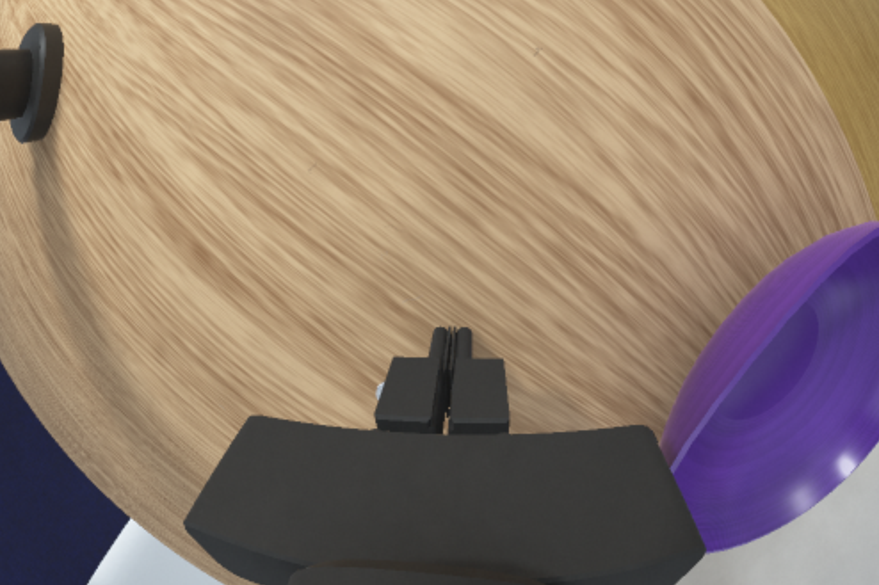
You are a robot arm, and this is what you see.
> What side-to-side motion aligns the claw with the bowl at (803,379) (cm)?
It's 20.9 centimetres right.
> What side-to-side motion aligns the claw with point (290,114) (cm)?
It's 6.2 centimetres left.
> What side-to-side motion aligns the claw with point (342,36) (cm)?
It's 4.0 centimetres left.
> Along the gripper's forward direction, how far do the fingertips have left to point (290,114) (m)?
Approximately 0.005 metres.
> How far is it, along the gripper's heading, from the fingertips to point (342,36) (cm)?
About 0.5 centimetres, forward only.
